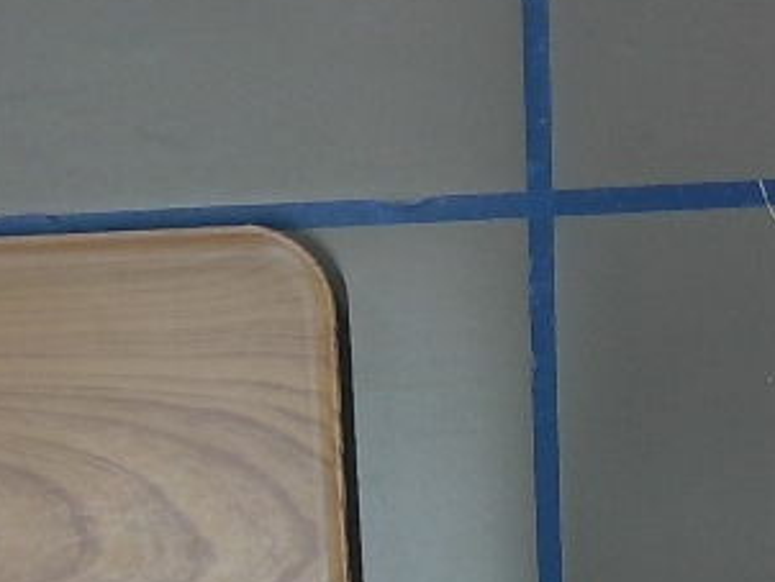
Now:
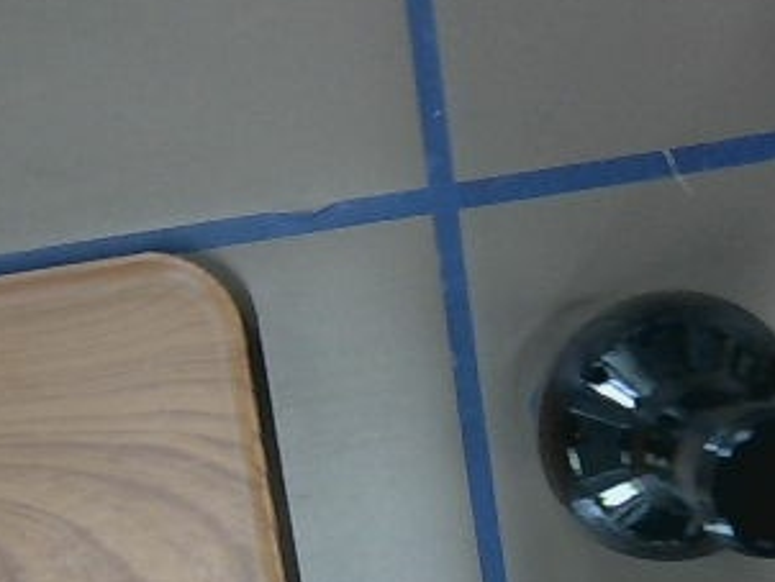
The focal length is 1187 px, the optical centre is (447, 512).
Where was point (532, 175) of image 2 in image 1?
[630, 191]
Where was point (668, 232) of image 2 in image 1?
[755, 259]
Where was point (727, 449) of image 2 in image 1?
moved
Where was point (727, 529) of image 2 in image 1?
moved
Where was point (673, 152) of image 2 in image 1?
[767, 183]
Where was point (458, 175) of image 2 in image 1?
[556, 183]
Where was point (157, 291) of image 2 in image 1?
[255, 263]
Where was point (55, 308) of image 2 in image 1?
[154, 271]
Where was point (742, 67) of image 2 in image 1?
out of view
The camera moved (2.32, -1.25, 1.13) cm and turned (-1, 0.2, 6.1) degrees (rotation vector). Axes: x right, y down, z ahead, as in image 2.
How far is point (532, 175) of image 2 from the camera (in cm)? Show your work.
Match in image 1: (630, 191)
Lens distortion: small
Without the rotation = (630, 191) rotated by (1, -0.2, -6.1) degrees = (590, 151)
Parallax in x = 590 - 532 = 58 px
Pixels from centre = 590 - 447 = 143 px
Depth = (focal length × move right - pixels from centre × move ahead) / parallax = (1187 × 2.32 - 143 × 1.13) / 58 = (2753.84 - 161.59) / 58 = 2592.25 / 58 = 44.7 cm
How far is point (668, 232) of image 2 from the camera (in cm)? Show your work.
Match in image 1: (755, 259)
Lens distortion: small
Without the rotation = (755, 259) rotated by (1, -0.2, -6.1) degrees = (722, 206)
Parallax in x = 722 - 668 = 54 px
Pixels from centre = 722 - 447 = 275 px
Depth = (focal length × move right - pixels from centre × move ahead) / parallax = (1187 × 2.32 - 275 × 1.13) / 54 = (2753.84 - 310.75) / 54 = 2443.09 / 54 = 45.2 cm
